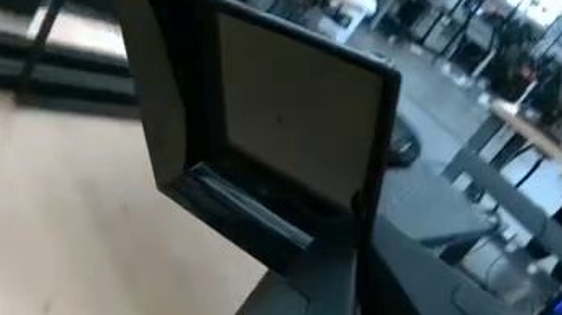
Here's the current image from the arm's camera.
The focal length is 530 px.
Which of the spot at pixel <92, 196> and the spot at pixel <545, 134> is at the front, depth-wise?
The spot at pixel <92, 196>.

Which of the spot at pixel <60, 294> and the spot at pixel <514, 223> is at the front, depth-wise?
The spot at pixel <60, 294>.

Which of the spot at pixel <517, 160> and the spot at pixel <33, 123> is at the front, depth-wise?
The spot at pixel <33, 123>.

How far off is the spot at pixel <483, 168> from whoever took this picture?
2.62 metres.

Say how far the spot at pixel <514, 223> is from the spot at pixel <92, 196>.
2.71 metres.

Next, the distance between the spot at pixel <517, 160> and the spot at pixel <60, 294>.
2.97 metres.

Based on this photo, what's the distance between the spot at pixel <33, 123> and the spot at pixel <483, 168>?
2.50 metres.

